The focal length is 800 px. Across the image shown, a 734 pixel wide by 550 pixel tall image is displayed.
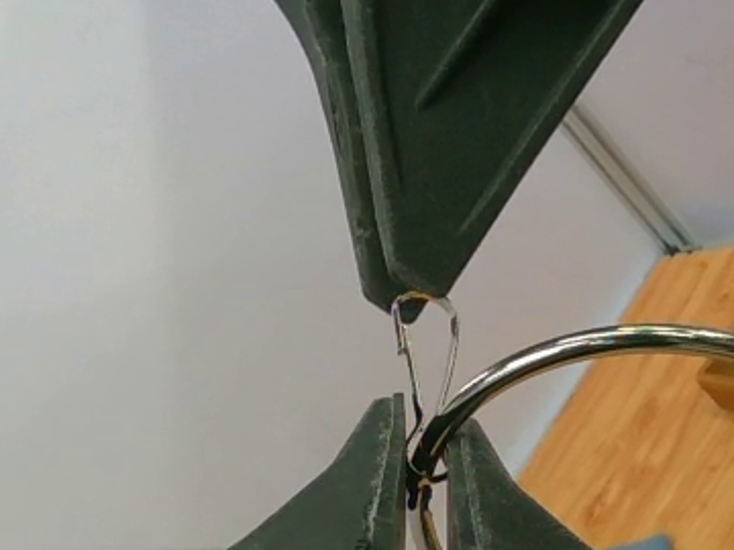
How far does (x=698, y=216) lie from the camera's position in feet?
3.191

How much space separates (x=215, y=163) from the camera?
82.4 cm

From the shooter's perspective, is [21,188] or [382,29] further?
[21,188]

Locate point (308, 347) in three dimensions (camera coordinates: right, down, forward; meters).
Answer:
(-0.059, 0.076, 0.837)

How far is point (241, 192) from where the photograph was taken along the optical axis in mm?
830

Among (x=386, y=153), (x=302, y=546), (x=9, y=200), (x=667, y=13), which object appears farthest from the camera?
(x=667, y=13)

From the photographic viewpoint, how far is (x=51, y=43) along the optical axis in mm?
779

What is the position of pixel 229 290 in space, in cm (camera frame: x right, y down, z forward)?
(-13.6, 1.6, 81.4)

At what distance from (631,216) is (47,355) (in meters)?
0.709

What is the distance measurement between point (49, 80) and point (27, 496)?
381 mm

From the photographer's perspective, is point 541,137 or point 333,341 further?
point 333,341

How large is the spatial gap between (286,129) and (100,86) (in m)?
0.183

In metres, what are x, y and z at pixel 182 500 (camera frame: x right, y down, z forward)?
(-0.177, 0.217, 0.771)

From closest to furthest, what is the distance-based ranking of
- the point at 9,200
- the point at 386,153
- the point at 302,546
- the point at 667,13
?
the point at 302,546
the point at 386,153
the point at 9,200
the point at 667,13

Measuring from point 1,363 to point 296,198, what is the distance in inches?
12.68

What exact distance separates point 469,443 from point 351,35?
86mm

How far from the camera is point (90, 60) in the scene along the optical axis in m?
0.790

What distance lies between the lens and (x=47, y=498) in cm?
72.8

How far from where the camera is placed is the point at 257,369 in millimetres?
815

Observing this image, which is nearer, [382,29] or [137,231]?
[382,29]

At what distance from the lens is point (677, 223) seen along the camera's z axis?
1006 millimetres

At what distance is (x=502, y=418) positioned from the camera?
0.909 m

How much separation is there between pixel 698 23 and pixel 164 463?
26.69 inches
